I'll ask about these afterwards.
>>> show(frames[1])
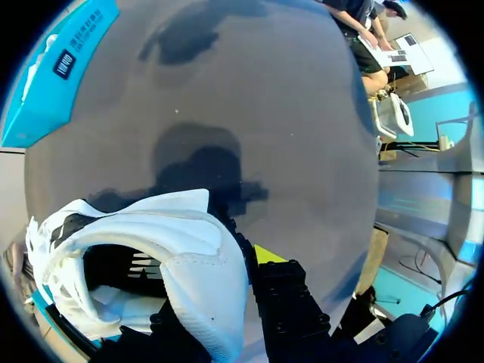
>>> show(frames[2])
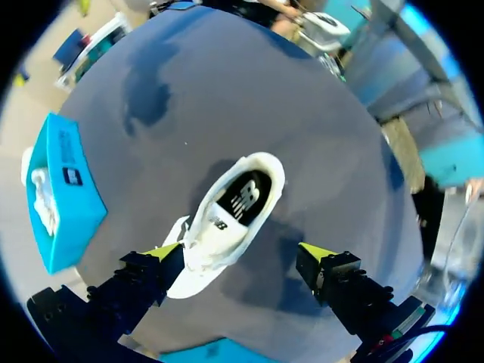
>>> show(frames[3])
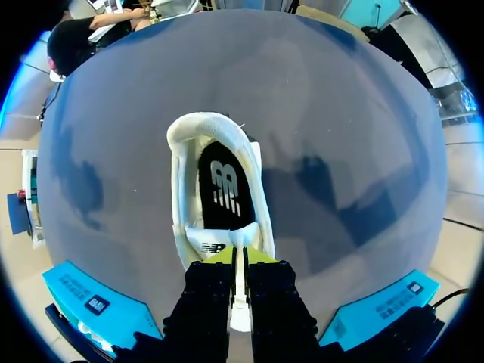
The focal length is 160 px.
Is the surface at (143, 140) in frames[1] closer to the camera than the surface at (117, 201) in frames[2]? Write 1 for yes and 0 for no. 1
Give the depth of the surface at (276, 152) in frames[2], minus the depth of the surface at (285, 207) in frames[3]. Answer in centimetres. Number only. 7.4
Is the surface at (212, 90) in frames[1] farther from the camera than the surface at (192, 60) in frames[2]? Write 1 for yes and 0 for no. 0
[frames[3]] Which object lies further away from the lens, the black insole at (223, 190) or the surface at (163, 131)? surface at (163, 131)
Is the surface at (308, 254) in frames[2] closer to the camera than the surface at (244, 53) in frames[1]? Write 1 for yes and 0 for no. 1
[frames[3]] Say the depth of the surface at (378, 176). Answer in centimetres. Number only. 20.1
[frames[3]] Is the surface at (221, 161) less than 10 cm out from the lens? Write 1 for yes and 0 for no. 0
